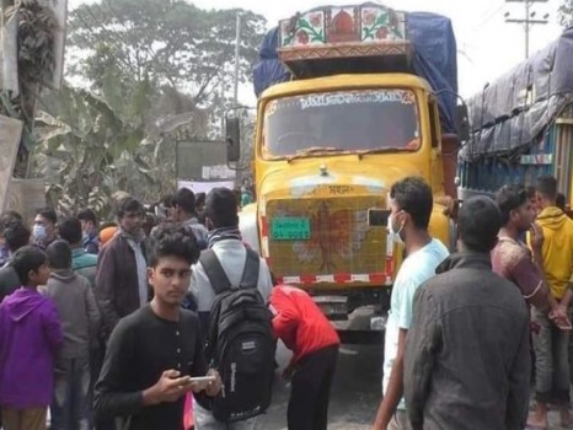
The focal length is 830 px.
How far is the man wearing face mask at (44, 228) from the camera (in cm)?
723.4
